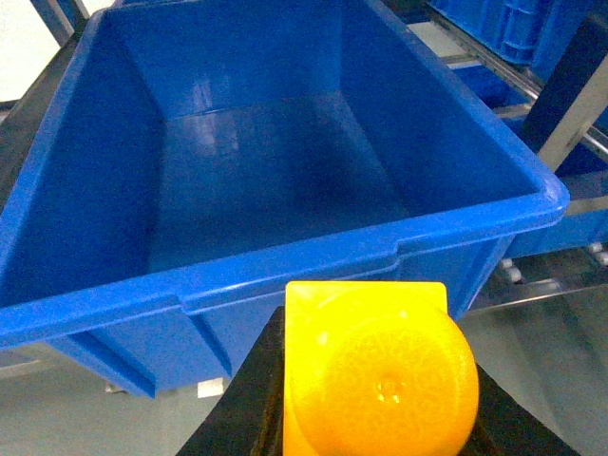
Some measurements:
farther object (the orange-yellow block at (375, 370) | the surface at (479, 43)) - the surface at (479, 43)
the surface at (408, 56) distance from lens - 37 cm
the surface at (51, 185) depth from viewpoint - 29 cm
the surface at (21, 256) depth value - 24 cm
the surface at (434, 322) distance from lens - 7 cm
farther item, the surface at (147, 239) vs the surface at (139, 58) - the surface at (139, 58)
